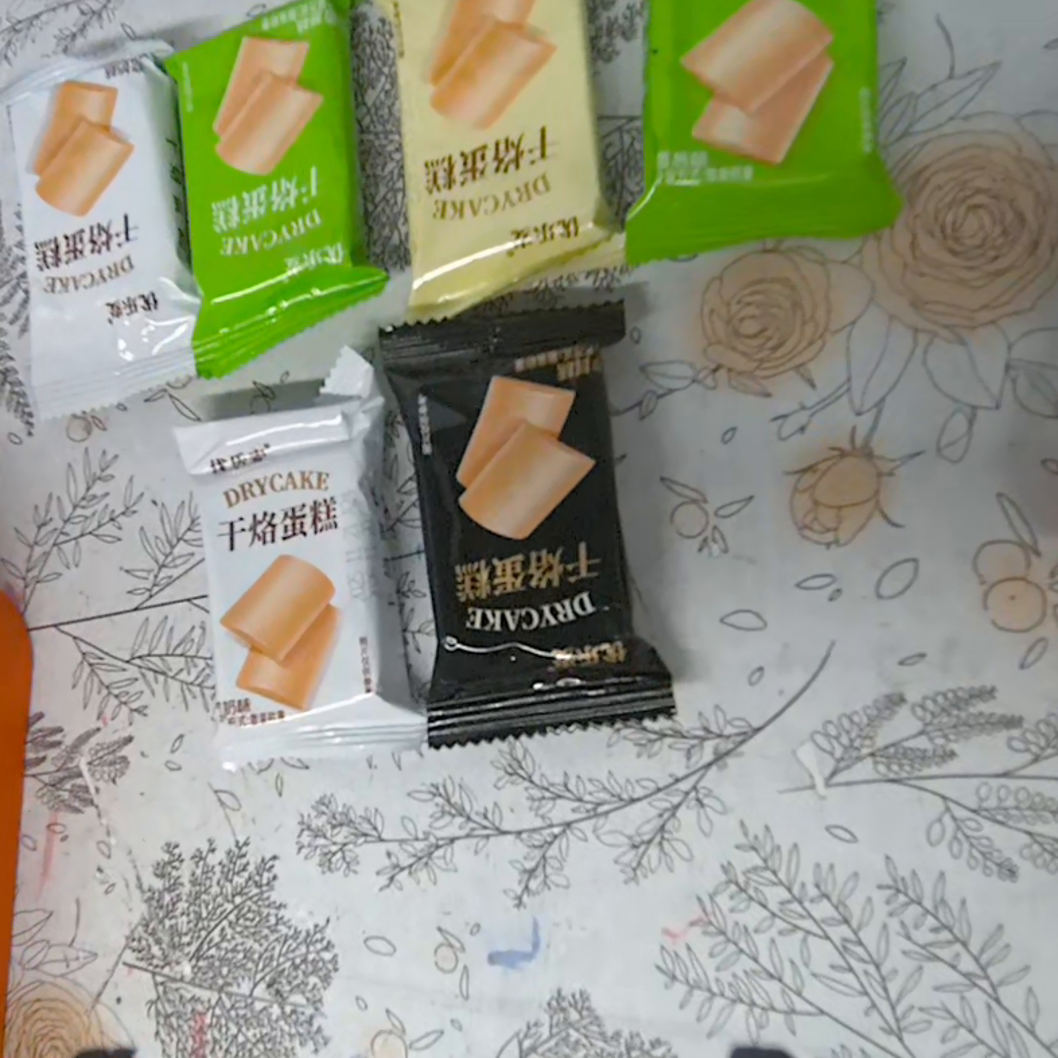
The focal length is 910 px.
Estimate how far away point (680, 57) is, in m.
0.18
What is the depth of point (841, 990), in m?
0.18
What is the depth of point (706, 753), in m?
0.19
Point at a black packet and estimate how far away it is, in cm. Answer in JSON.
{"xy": [544, 658], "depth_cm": 19.1}
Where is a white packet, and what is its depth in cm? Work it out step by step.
Pixel: (302, 630)
Edges: (207, 569), (379, 549)
Size in the image = sqrt((379 - 207)**2 + (569 - 549)**2) = 173 px
Physical size ~ 4.2 cm
Distance = focal length * physical size / size in the image = 910 * 4.2 / 173 = 22.1 cm
